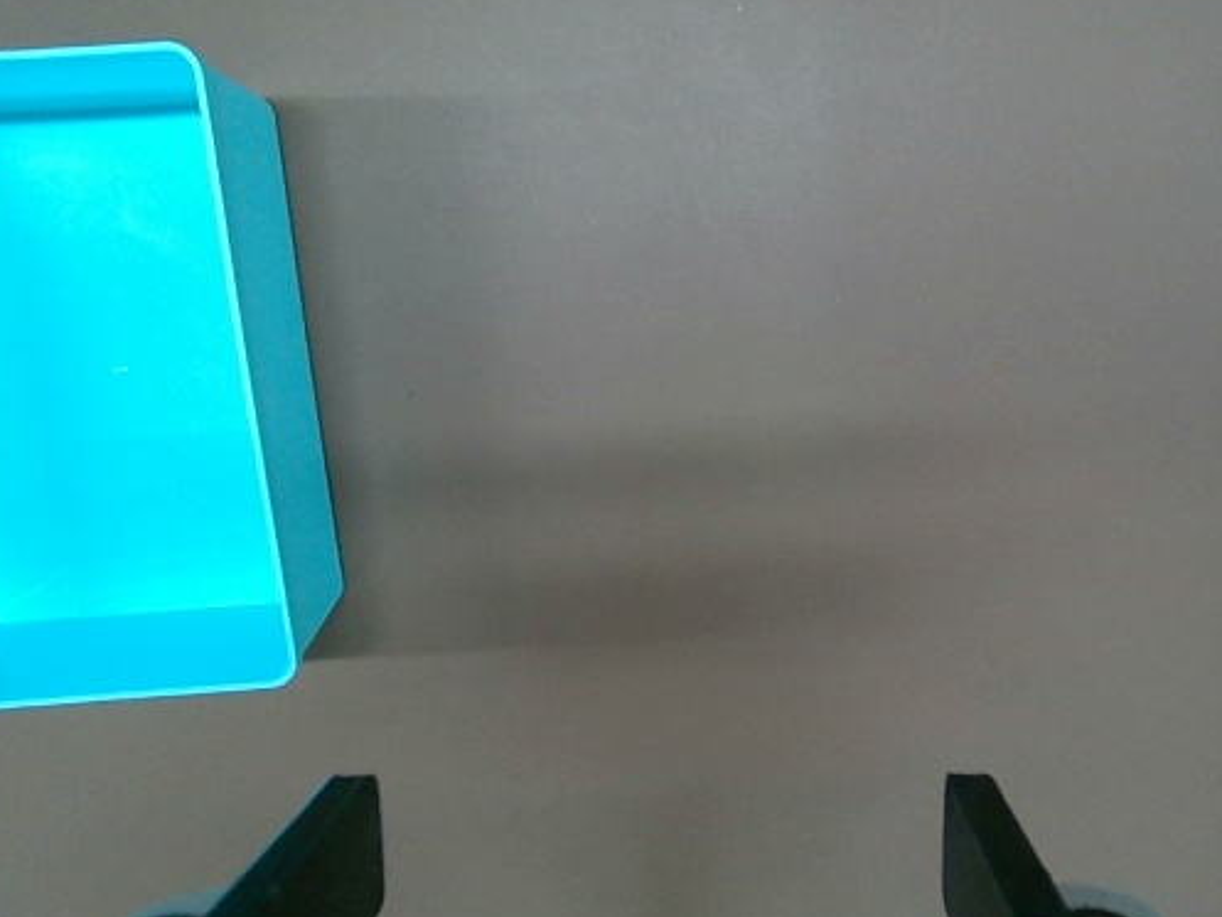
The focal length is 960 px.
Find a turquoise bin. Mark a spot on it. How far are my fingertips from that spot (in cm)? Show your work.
Where the fingertips would meet: at (665, 791), depth ≈ 16.4 cm
Turquoise bin: at (136, 529), depth ≈ 58.1 cm
Forward = object depth - fingertip depth = 58.1 - 16.4 = 41.7 cm
Right of the fingertips ≈ -35.2 cm
Down from the fingertips ≈ -0.2 cm
Straight-line distance = sqrt(forward^2 + right^2 + down^2) = sqrt(41.7^2 + (-35.2)^2 + (-0.2)^2) = 54.6 cm
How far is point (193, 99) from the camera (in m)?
0.520
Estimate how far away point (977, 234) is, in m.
0.561
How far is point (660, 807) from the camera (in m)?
0.629
